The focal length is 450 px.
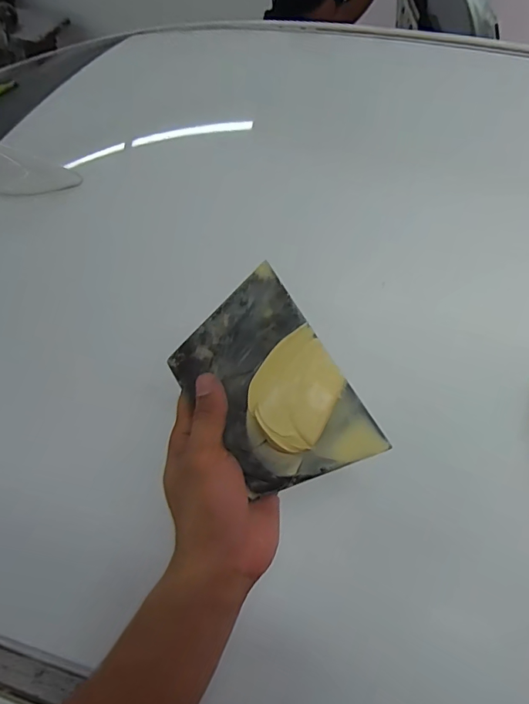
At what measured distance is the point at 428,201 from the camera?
2.777 feet

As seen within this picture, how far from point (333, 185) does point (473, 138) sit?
9.82 inches

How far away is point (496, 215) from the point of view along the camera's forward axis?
0.83m

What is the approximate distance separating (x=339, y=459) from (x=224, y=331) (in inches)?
4.50

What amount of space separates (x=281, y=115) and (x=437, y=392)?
62.8 centimetres

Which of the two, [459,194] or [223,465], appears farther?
[459,194]

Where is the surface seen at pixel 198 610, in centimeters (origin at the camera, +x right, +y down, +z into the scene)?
(-3.8, 14.9, 26.0)

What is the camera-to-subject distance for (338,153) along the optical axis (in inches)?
33.26

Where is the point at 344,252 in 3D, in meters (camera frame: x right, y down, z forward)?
(0.160, -0.200, 0.899)

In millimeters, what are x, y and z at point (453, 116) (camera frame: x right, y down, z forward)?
(329, -411, 784)

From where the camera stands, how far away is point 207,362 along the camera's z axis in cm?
30.9

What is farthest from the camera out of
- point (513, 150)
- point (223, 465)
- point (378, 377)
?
point (378, 377)

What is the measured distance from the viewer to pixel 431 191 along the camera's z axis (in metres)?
0.84

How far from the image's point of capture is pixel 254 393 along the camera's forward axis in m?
0.29

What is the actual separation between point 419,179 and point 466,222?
0.12 m

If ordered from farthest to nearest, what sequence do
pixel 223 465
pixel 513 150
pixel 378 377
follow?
pixel 378 377
pixel 513 150
pixel 223 465

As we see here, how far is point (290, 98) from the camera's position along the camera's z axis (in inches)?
32.73

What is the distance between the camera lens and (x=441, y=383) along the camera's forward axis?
0.93m

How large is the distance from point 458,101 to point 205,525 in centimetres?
82.4

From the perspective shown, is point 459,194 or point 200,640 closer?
point 200,640

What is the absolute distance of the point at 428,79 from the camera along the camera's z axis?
0.78m

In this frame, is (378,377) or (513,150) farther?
(378,377)

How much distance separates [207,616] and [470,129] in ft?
2.75
